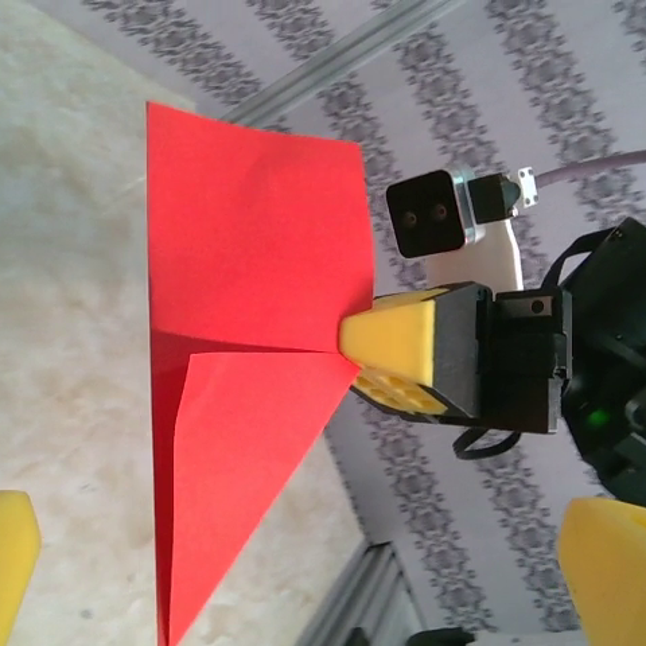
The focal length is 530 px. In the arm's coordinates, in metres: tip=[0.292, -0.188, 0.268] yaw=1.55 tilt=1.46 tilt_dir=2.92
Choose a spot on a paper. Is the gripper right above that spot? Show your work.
Paper: at (259, 229)
Going straight down, the gripper lands: left of the picture
Offset right in the picture ≈ -0.002 m
Offset up in the picture ≈ 0.115 m
Picture right, in the arm's axes = (cos(yaw), sin(yaw)) = (cos(1.55), sin(1.55)) = (0.021, 1.000)
Picture up, in the arm's axes = (-sin(yaw), cos(yaw)) = (-1.000, 0.021)
Move = offset right * picture right + offset up * picture up = -0.002 * (0.021, 1.000) + 0.115 * (-1.000, 0.021) = (-0.115, 0.000) m
Goal = tip + move = (0.292, -0.188) + (-0.115, 0.000) = (0.177, -0.188) m
Length of the move = sqrt((-0.115)^2 + 0.000^2) = 0.115 m
Lined up (within 0.02 m)? 0.115 >= 0.02, so no
